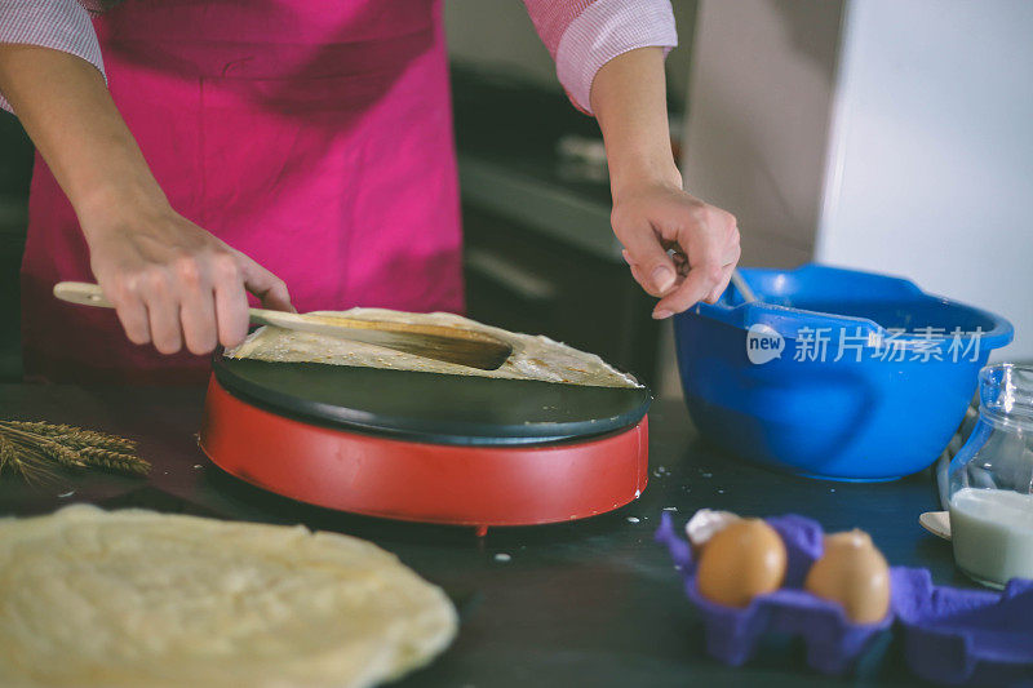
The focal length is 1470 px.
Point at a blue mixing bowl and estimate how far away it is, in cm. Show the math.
Location: (834, 371)
Edges: (679, 368), (1007, 342)
Apparent size = sqrt((1007 - 679)^2 + (368 - 342)^2) = 329 px
Physical size: about 24.3 cm
Depth = focal length * physical size / apparent size = 1470 * 24.3 / 329 = 108.6 cm
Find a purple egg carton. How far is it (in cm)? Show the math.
Location: (777, 604)
Edges: (656, 540), (870, 640)
Apparent size = sqrt((870 - 656)^2 + (640 - 540)^2) = 236 px
Physical size: about 12.9 cm
Depth = focal length * physical size / apparent size = 1470 * 12.9 / 236 = 80.4 cm
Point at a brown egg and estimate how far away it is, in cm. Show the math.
Location: (852, 576)
Edges: (827, 536), (879, 620)
Apparent size = sqrt((879 - 827)^2 + (620 - 536)^2) = 99 px
Physical size: about 5.3 cm
Depth = focal length * physical size / apparent size = 1470 * 5.3 / 99 = 78.7 cm
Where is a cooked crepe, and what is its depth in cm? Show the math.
Location: (369, 355)
Edges: (226, 351), (637, 382)
Apparent size = sqrt((637 - 226)^2 + (382 - 351)^2) = 412 px
Physical size: about 29.7 cm
Depth = focal length * physical size / apparent size = 1470 * 29.7 / 412 = 106.0 cm
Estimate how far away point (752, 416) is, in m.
1.107
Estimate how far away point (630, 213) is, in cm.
110.4
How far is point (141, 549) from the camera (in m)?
0.846
